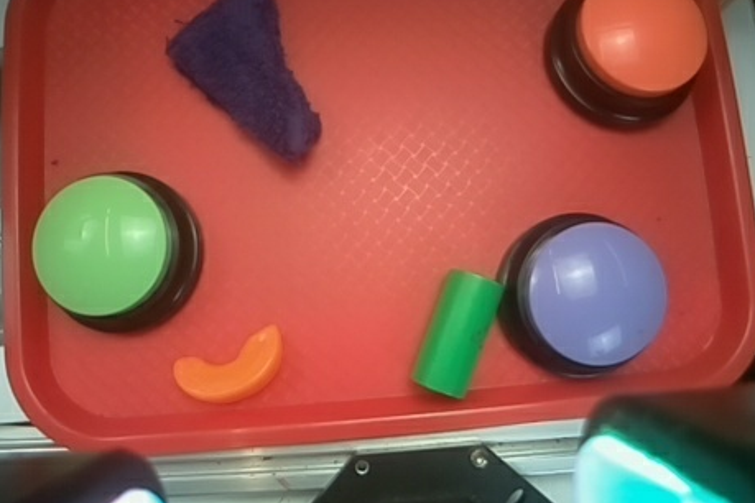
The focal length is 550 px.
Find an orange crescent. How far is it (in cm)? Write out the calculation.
Location: (229, 369)
Edge pixels: (181, 389), (282, 353)
Apparent span = sqrt((282 - 181)^2 + (389 - 353)^2) = 107 px
Physical span: about 5.6 cm
Distance from the camera = focal length * physical span / apparent span = 550 * 5.6 / 107 = 28.8 cm
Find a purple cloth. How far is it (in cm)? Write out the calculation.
Location: (250, 59)
Edge pixels: (210, 5), (318, 116)
Apparent span = sqrt((318 - 210)^2 + (116 - 5)^2) = 155 px
Physical span: about 9.0 cm
Distance from the camera = focal length * physical span / apparent span = 550 * 9.0 / 155 = 31.9 cm
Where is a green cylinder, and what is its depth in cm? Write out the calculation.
Location: (456, 332)
Edge pixels: (435, 391), (479, 274)
Apparent span = sqrt((479 - 435)^2 + (391 - 274)^2) = 125 px
Physical span: about 6.2 cm
Distance from the camera = focal length * physical span / apparent span = 550 * 6.2 / 125 = 27.3 cm
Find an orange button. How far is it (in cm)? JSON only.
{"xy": [637, 33], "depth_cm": 27.8}
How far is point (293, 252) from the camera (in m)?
0.299
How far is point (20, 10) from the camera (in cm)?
29.4
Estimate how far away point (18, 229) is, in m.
0.284
